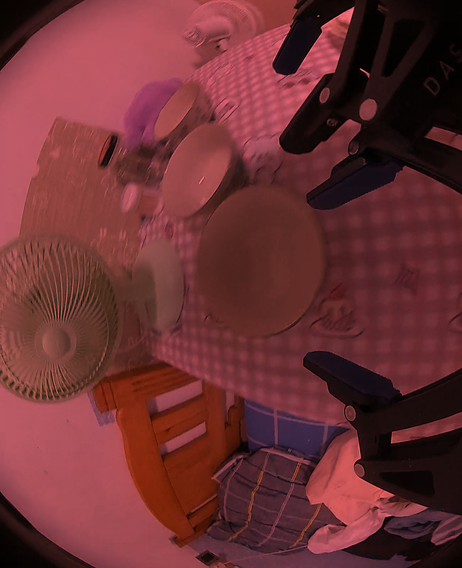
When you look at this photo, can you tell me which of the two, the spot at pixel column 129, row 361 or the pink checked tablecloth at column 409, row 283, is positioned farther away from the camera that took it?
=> spot at pixel column 129, row 361
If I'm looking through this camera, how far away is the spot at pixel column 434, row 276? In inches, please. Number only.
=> 5.6
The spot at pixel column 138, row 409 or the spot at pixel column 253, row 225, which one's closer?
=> spot at pixel column 253, row 225
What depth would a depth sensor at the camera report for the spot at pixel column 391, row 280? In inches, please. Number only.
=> 6.7
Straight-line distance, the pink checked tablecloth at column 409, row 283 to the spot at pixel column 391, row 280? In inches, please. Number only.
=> 0.7
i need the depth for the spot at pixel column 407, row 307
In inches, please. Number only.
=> 6.3
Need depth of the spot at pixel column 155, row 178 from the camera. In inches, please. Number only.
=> 14.8
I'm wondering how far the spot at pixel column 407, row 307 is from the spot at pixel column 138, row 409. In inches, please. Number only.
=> 20.8
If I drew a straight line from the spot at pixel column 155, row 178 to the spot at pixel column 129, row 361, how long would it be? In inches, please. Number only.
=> 15.8
